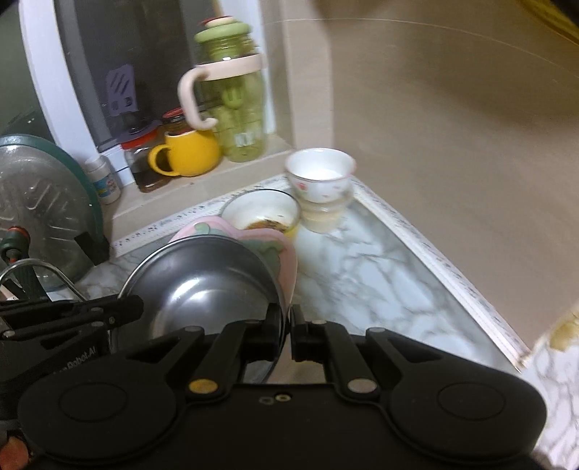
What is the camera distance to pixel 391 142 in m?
0.345

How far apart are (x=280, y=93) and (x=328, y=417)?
49.0cm

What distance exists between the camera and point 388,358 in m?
0.070

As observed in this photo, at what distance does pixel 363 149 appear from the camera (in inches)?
16.31

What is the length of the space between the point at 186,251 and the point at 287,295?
74 mm

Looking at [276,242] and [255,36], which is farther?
[255,36]

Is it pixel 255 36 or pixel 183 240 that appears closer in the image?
pixel 183 240

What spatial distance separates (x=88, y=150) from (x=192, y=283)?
408mm

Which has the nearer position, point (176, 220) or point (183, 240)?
point (183, 240)

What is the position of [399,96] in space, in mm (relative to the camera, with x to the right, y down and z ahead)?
(149, -194, 286)

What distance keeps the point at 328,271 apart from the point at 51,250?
482 millimetres

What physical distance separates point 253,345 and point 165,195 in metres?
0.395

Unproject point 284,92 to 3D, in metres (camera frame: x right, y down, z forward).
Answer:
(0.000, -0.268, 0.414)

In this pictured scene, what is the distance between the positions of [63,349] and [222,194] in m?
0.416

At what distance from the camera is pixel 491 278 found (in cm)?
25.4

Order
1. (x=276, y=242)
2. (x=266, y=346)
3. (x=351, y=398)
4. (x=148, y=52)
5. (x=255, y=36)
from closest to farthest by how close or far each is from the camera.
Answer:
(x=351, y=398), (x=266, y=346), (x=276, y=242), (x=148, y=52), (x=255, y=36)

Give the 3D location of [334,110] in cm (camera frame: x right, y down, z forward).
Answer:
(9.0, -24.3, 43.4)

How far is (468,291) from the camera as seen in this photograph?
29.5 cm

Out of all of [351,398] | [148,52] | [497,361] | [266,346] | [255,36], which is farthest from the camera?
[255,36]

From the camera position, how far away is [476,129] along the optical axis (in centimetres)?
20.7

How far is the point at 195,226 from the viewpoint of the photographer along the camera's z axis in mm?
183

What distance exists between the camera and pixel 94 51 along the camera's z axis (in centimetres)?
27.9

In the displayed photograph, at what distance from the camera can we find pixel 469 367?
56 mm
